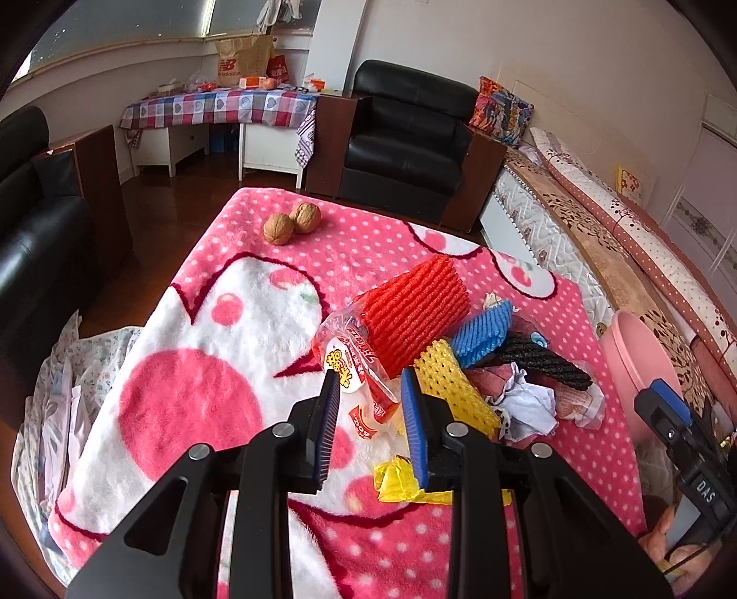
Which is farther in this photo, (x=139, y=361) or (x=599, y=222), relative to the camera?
(x=599, y=222)

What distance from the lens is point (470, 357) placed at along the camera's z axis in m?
0.181

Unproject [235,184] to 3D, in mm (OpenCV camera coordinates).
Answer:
(-749, -665, 1350)

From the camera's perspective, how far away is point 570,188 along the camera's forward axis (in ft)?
3.152

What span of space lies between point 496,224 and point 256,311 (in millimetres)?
1257

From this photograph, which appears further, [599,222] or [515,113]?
[515,113]

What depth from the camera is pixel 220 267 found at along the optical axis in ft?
0.787

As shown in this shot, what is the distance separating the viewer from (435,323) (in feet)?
0.680

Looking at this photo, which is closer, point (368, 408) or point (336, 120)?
point (368, 408)

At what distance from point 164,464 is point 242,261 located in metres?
0.189

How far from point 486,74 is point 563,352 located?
1922mm

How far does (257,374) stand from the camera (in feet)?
0.610

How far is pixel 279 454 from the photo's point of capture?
67 mm

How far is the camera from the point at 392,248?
12.80 inches

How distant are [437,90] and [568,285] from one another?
1.575m

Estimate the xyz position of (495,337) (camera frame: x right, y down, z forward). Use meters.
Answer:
(0.083, 0.022, 0.174)

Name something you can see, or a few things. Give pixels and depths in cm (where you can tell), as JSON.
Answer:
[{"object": "black armchair", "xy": [409, 138], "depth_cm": 132.6}, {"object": "checked table", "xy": [221, 106], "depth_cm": 102.9}, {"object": "clear red-printed snack bag", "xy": [355, 364]}, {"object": "pink dotted blanket", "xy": [259, 294], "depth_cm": 23.4}, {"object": "yellow wrapper", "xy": [395, 480], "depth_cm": 13.9}]

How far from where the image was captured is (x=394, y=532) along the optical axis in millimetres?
130
